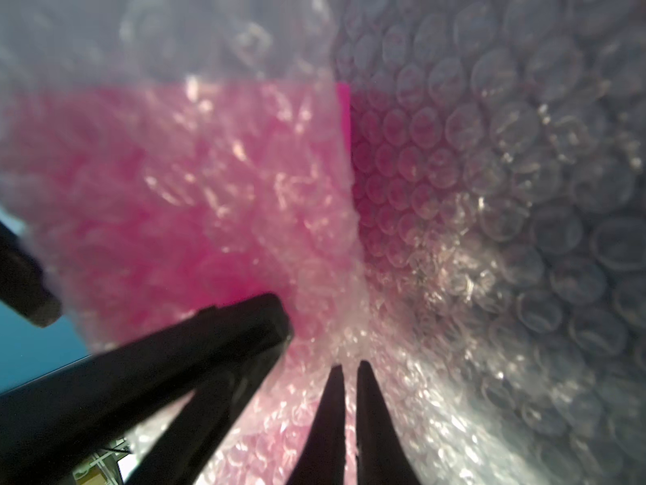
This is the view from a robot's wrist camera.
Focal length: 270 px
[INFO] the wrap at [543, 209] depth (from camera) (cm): 5.3
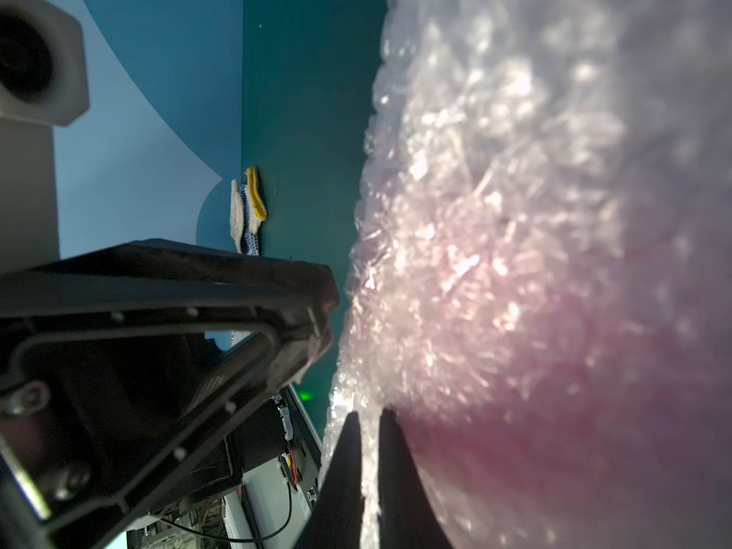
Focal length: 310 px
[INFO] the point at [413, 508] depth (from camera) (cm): 6.5
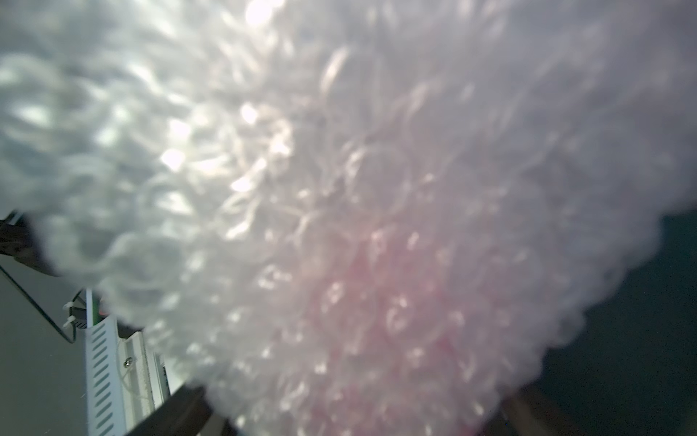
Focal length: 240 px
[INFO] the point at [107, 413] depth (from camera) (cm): 27.9
